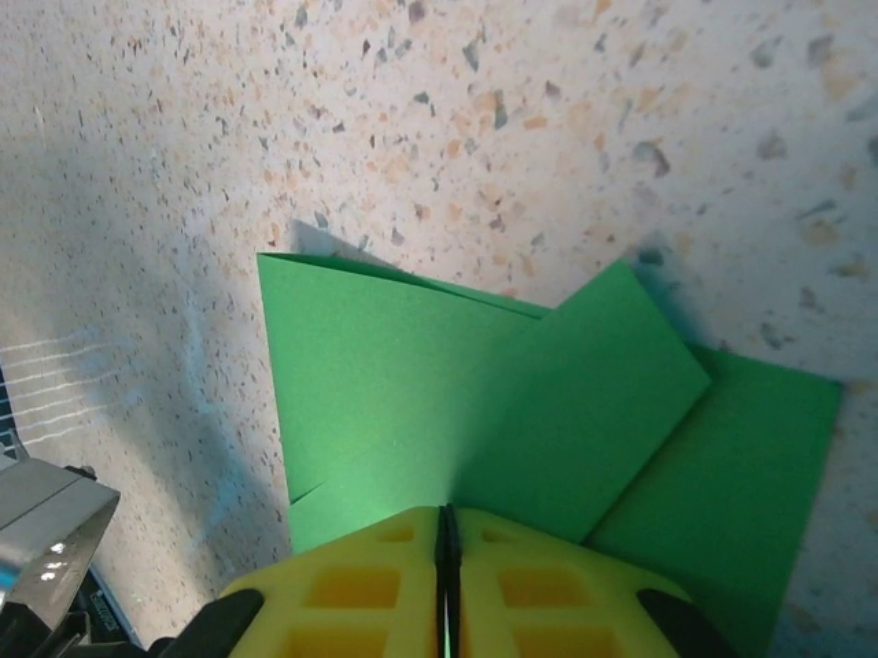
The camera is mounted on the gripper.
**In gripper coordinates, how is the green paper at (711, 517) offset from the fingertips? Reply in plain English.**
3.1 cm right, 2.5 cm up and 2.1 cm back in the hand's frame.

